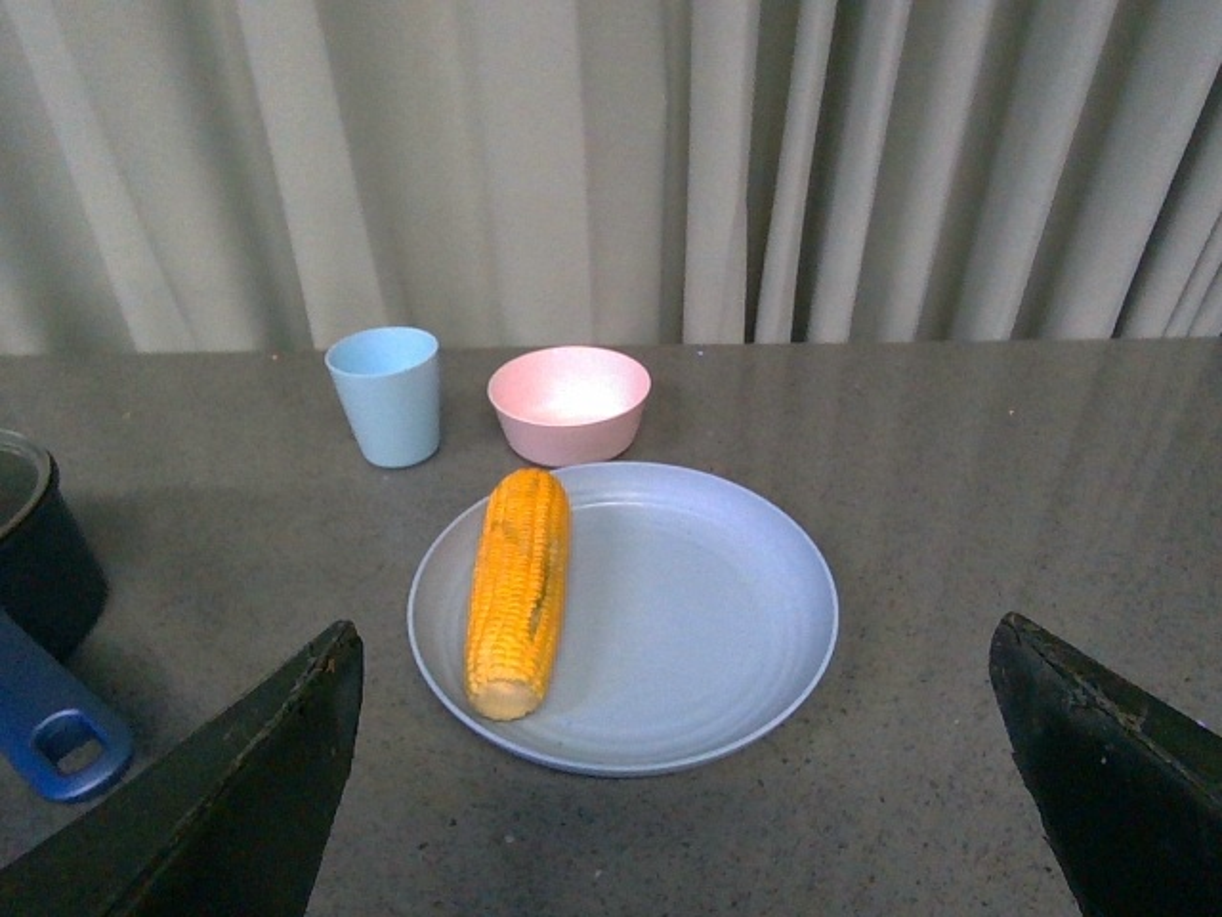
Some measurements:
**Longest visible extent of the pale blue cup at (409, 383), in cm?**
~10.3 centimeters

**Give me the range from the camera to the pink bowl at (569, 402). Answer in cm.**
~60.2 centimeters

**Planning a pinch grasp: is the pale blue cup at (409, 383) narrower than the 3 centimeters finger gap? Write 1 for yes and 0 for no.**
0

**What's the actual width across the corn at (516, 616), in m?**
~0.046 meters

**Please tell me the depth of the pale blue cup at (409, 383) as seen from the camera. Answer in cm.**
~50.5 centimeters

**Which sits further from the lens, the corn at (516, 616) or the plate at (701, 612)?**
the plate

